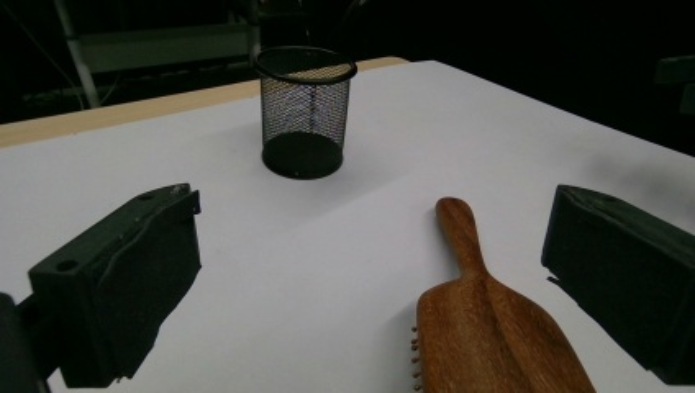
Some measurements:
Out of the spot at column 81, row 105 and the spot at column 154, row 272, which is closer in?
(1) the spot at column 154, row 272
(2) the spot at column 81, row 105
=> (1) the spot at column 154, row 272
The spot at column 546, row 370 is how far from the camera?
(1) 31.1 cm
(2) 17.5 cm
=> (2) 17.5 cm
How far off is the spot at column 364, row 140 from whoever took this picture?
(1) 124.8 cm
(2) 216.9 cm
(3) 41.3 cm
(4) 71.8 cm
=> (3) 41.3 cm
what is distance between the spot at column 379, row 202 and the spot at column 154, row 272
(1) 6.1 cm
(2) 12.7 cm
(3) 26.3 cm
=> (3) 26.3 cm
